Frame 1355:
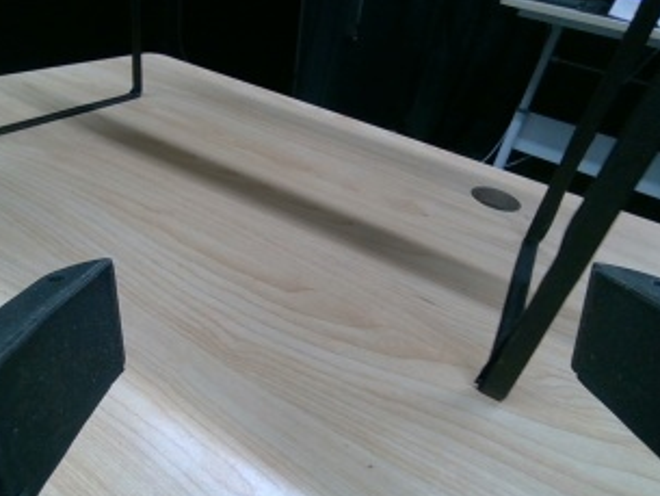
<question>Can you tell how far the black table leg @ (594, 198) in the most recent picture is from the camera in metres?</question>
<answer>0.190 m or so.</answer>
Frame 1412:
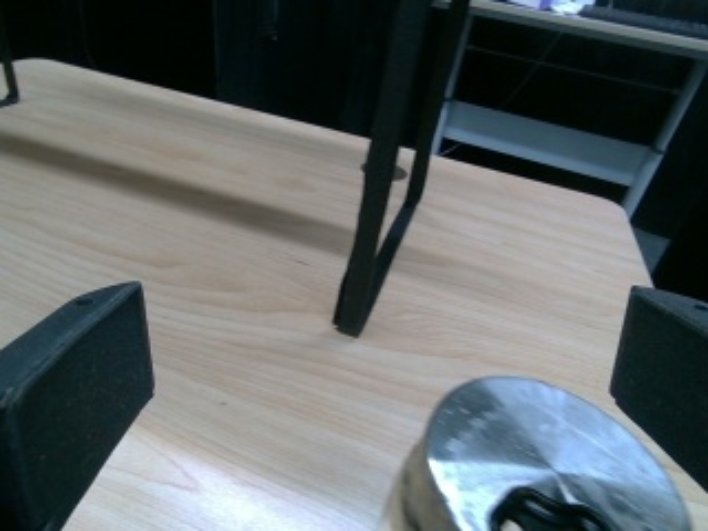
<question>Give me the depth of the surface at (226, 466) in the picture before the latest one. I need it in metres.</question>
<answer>The camera is 0.199 m from the surface at (226, 466) in the picture before the latest one.</answer>
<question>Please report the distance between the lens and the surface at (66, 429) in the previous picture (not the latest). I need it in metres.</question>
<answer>0.071 m from the camera.</answer>
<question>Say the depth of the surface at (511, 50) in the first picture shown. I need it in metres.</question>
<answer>The surface at (511, 50) in the first picture shown sits about 1.873 m away.</answer>
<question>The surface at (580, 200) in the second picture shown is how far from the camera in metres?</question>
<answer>Estimated at 0.517 m.</answer>
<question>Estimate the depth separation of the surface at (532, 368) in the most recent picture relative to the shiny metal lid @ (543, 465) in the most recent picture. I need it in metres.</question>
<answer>That's about 0.184 m.</answer>
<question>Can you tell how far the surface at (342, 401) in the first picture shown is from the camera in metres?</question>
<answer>The surface at (342, 401) in the first picture shown sits about 0.239 m away.</answer>
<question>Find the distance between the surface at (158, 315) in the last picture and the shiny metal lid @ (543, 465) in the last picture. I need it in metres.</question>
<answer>The distance is about 0.231 m.</answer>
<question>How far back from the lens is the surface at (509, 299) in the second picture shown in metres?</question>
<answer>0.343 m from the camera.</answer>
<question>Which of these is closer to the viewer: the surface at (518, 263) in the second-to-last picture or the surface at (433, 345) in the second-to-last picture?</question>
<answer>The surface at (433, 345) in the second-to-last picture is closer.</answer>
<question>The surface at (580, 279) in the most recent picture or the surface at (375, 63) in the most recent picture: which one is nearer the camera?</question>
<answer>The surface at (580, 279) in the most recent picture is closer to the camera.</answer>
